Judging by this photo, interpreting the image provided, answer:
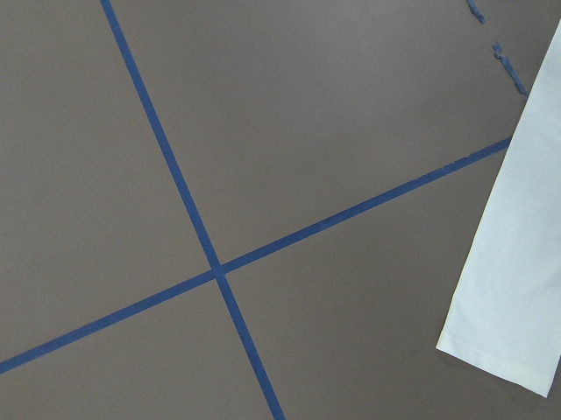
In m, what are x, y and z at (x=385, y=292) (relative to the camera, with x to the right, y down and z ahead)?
(0.108, 0.084, 0.424)

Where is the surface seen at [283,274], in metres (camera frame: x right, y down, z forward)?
(0.003, 0.064, 0.422)

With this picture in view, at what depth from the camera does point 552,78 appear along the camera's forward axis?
480 mm

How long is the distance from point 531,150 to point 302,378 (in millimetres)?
356

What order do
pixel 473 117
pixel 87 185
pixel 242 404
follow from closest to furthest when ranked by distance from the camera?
1. pixel 242 404
2. pixel 87 185
3. pixel 473 117

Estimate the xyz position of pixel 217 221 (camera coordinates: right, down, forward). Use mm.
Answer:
(-66, 10, 429)

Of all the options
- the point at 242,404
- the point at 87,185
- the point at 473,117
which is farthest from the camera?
the point at 473,117

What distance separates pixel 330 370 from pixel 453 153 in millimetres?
271

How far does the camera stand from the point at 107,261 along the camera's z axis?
0.415 meters

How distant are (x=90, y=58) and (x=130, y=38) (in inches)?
1.93

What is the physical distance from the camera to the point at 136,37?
464 millimetres

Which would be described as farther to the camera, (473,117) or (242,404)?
(473,117)

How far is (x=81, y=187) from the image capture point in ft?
1.404

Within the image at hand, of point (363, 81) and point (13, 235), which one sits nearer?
point (13, 235)

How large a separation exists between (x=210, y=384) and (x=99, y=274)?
0.157m

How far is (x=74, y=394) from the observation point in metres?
0.390

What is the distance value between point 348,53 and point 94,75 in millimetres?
289

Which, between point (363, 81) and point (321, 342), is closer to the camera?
point (321, 342)

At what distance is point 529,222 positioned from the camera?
0.444 meters

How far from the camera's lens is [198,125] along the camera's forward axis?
1.470ft

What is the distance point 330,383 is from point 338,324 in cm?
5.8

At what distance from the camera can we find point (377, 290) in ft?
1.390

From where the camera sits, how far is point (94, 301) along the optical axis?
407 millimetres
